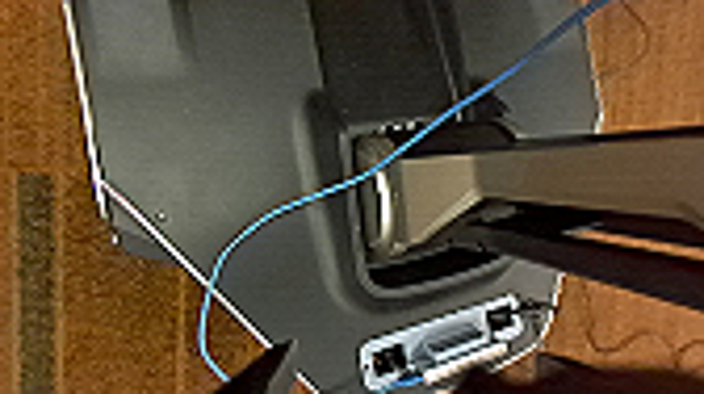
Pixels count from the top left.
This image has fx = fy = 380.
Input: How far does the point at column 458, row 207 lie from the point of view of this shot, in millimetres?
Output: 277 millimetres.
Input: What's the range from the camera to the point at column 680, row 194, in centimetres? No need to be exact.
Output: Maybe 15 centimetres.
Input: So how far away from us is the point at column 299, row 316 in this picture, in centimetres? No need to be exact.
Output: The depth is 42 centimetres.
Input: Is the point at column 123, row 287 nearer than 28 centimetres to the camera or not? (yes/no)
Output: no
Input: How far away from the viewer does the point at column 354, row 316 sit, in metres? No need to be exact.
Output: Estimated at 0.44 metres.
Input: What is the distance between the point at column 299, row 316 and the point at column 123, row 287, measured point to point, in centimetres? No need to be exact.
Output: That's roughly 38 centimetres.
